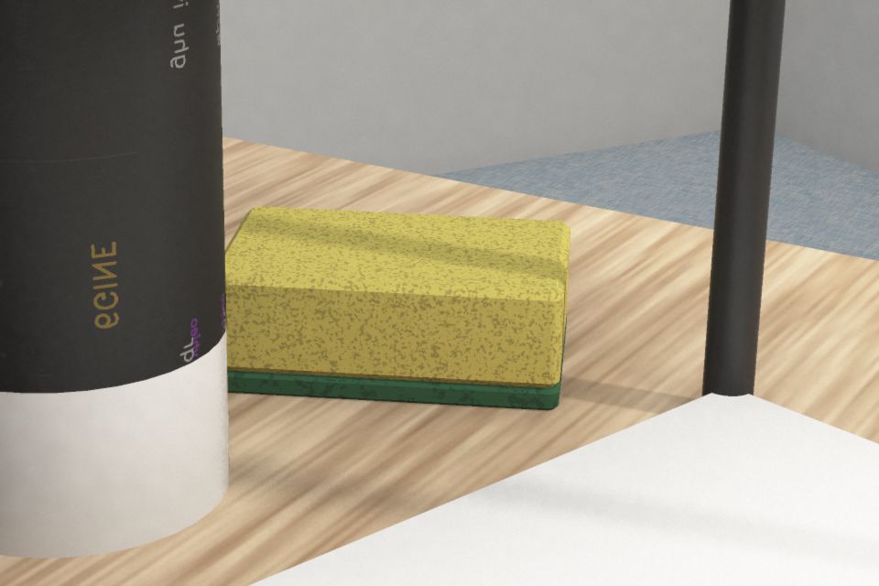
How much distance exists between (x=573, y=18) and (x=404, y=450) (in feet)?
10.769

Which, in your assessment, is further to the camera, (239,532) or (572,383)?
(572,383)

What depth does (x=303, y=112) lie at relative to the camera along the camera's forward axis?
3488mm

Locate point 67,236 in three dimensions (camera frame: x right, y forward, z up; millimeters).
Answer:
(-78, 412, 12)

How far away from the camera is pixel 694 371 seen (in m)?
0.543

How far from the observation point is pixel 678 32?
151.73 inches

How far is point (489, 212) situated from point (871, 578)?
0.275m

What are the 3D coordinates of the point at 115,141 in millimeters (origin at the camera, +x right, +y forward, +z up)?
(-67, 409, 31)

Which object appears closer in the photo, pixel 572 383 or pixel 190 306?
pixel 190 306

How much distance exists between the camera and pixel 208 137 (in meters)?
0.431

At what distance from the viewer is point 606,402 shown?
0.523 m

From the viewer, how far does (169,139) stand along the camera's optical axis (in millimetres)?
418

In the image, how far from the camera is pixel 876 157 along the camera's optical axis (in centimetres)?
372.2

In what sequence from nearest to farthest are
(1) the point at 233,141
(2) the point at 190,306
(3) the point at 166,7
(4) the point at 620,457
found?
(3) the point at 166,7, (2) the point at 190,306, (4) the point at 620,457, (1) the point at 233,141

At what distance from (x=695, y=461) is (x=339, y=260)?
0.114 meters

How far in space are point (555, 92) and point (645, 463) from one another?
3312 millimetres

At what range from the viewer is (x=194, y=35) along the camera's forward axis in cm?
41.8

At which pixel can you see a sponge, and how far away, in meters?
(397,307), 0.510 meters
